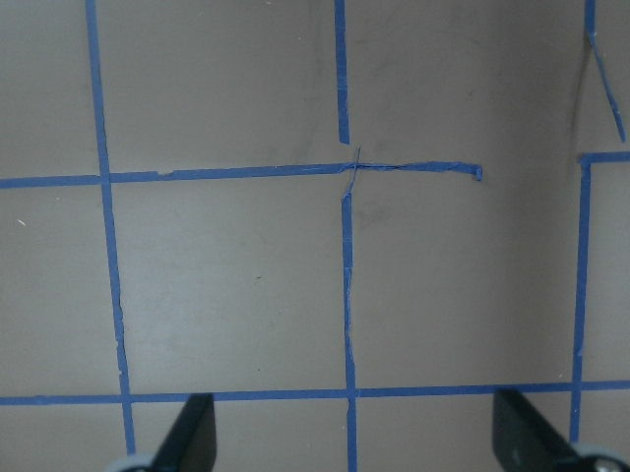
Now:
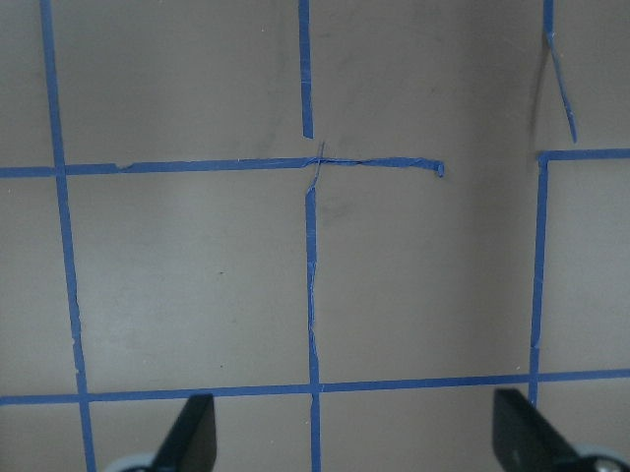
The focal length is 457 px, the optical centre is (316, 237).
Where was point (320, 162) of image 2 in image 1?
[356, 168]
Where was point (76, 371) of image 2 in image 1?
[119, 372]
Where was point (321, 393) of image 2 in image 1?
[357, 398]
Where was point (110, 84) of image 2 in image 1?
[153, 94]
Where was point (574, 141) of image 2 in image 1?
[622, 140]
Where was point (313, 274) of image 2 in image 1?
[350, 279]
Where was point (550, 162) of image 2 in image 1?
[593, 165]
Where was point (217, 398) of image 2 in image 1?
[254, 402]
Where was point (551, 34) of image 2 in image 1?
[593, 34]
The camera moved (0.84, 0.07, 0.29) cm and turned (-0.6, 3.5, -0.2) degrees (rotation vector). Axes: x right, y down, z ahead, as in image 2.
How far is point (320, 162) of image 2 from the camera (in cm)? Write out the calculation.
In image 1: (356, 168)
Lens distortion: small
Corrected for the turn = (356, 168) rotated by (0.6, -3.5, 0.2) degrees = (328, 163)
Parallax in x = 328 − 320 = 8 px, too small to triangulate
Depth by eye ≈ 45.6 cm
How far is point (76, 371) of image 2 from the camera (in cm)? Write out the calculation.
In image 1: (119, 372)
Lens distortion: small
Corrected for the turn = (119, 372) rotated by (0.6, -3.5, 0.2) degrees = (85, 370)
Parallax in x = 85 − 76 = 9 px, too small to triangulate
Depth by eye ≈ 48.0 cm
